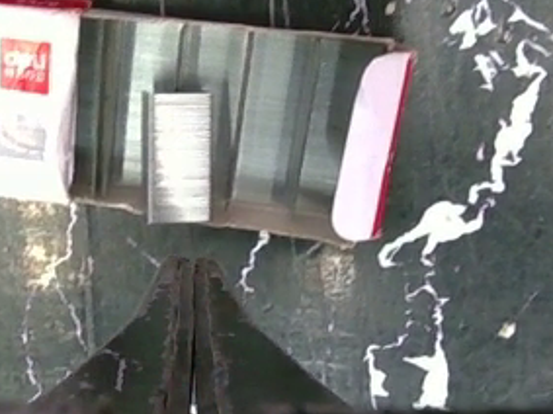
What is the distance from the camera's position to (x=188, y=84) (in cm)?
14.7

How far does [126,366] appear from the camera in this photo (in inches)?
3.60

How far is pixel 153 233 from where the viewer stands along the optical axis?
165 millimetres

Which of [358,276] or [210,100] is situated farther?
[358,276]

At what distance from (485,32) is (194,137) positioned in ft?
0.194

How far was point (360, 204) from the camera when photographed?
5.90 inches

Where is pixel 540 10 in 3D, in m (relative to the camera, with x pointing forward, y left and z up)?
(0.147, -0.049, 0.037)

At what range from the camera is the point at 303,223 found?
0.157 m

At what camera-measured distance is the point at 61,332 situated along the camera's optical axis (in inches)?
6.90

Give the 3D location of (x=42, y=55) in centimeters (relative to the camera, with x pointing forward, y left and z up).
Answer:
(13.9, 4.4, 2.8)

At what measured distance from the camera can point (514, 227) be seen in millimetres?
164

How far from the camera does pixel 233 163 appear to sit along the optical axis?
0.498 feet

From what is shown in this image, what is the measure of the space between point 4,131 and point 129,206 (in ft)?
0.095

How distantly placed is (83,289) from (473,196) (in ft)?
0.286

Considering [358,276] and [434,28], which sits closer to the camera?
[434,28]

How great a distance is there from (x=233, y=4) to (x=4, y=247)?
0.242 feet

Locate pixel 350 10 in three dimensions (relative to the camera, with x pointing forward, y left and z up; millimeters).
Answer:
(147, -14, 38)

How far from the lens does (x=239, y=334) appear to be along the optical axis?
104 millimetres

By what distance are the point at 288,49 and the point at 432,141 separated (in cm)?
3.6

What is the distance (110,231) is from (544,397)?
105 millimetres
